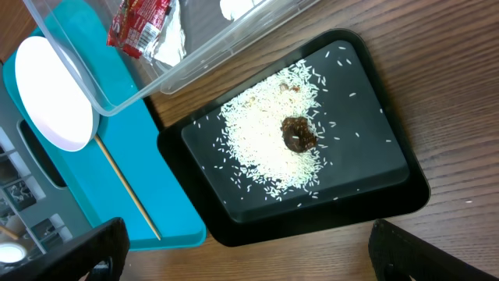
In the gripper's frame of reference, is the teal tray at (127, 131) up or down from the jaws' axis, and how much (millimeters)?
The up/down offset of the teal tray at (127, 131) from the tool axis, in the end effector's frame, is 86 mm down.

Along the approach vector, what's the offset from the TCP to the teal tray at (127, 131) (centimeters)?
The approach depth from the fingertips to the teal tray at (127, 131) is about 30.3 cm.

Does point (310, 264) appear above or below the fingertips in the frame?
Point (310, 264) appears below the fingertips in the frame.

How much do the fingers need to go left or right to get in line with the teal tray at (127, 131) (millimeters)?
The off-center distance of the teal tray at (127, 131) from the gripper centerline is 195 mm left.

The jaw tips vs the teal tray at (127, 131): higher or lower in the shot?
The jaw tips are lower in the shot.

